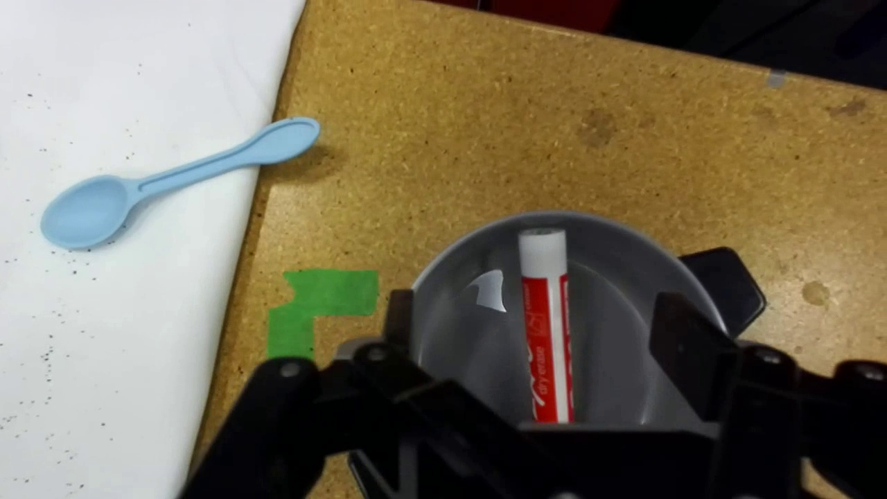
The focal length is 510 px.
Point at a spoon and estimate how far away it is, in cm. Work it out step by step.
Location: (84, 215)
Edges: (43, 233), (303, 117)
Apparent size = √((303 - 43)² + (233 - 117)²) = 285 px
Actual size ≈ 14.1 cm
Depth = focal length × actual size / apparent size = 510 × 14.1 / 285 = 25.2 cm
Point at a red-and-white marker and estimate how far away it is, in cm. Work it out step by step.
Location: (540, 241)
Edges: (525, 326), (568, 324)
Apparent size = √((568 - 525)² + (326 - 324)²) = 43 px
Actual size ≈ 1.5 cm
Depth = focal length × actual size / apparent size = 510 × 1.5 / 43 = 17.8 cm
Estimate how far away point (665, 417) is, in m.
0.203
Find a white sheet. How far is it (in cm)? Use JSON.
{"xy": [140, 80], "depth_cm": 26.1}
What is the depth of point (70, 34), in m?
0.266
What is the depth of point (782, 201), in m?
0.238
